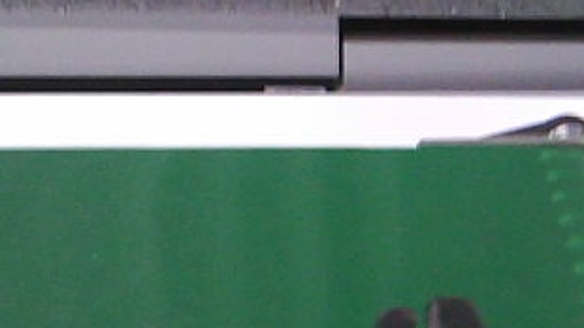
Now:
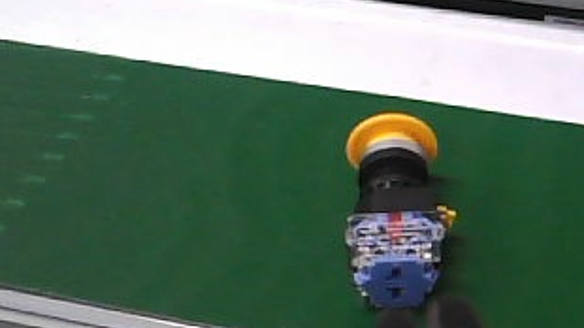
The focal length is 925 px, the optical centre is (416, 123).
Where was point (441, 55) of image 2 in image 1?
[151, 135]
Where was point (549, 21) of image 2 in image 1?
[269, 91]
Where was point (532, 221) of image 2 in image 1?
[239, 245]
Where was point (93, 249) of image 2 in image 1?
out of view
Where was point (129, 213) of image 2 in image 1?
out of view
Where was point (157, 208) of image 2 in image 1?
out of view
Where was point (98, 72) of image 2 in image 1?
out of view
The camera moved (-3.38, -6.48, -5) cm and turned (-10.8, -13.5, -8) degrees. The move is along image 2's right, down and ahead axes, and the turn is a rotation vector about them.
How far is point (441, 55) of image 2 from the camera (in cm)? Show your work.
Same point in image 1: (151, 135)
Lens distortion: small
With the camera's turn undone = (151, 135) rotated by (10.8, 13.5, 8) degrees = (386, -60)
Disparity in y = -60 - 55 = -115 px
Pixels from centre = -60 - 123 = -183 px
Depth = (focal length × move down - pixels from centre × move ahead) / disparity = (925 × (-6.48) - (-183) × (-5)) / (-115) = (-5994 - 915) / (-115) = -6909 / (-115) = 60.1 cm
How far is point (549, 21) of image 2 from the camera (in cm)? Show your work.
Same point in image 1: (269, 91)
Lens distortion: small
With the camera's turn undone = (269, 91) rotated by (10.8, 13.5, 8) degrees = (506, -91)
Disparity in y = -91 - 21 = -112 px
Pixels from centre = -91 - 123 = -214 px
Depth = (focal length × move down - pixels from centre × move ahead) / disparity = (925 × (-6.48) - (-214) × (-5)) / (-112) = (-5994 - 1070) / (-112) = -7064 / (-112) = 63.1 cm
